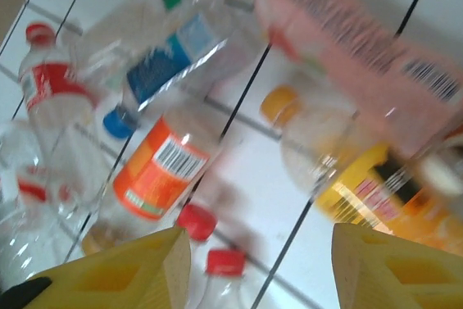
Sweeping a ruler's edge top-to-bottom across the picture, which object does it meet first, the orange-label bottle at pixel x=165, y=164 or the red cap at pixel x=197, y=220? The orange-label bottle
From the camera's point of view, which way should the gripper move to reach the orange-label bottle at pixel x=165, y=164, right or left? Left
Would the red cap at pixel x=197, y=220 have a bigger row number than the orange-label bottle at pixel x=165, y=164 in an image array where row 0 is the top? Yes
Sideways bump of the red cap at pixel x=197, y=220 with the gripper: trailing edge is right or left, camera view? Right
